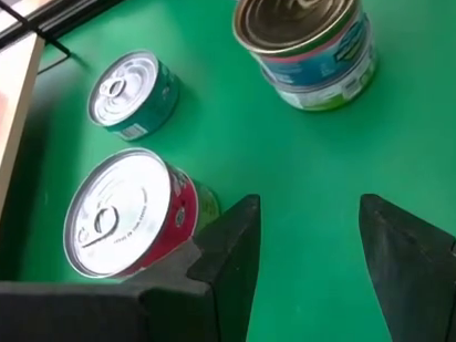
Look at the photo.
Based on the photo, is the teal can at (130, 93) narrow enough to grip with fingers that open to 5.4 cm? (Y/N)

N

The red-sided can at (130, 215) is the goal; which way does the teal can at (130, 93) move relative to the camera: farther or closer?

closer

Tell me whether the red-sided can at (130, 215) needs to go down or up in the image to reach the teal can at (130, 93).

up

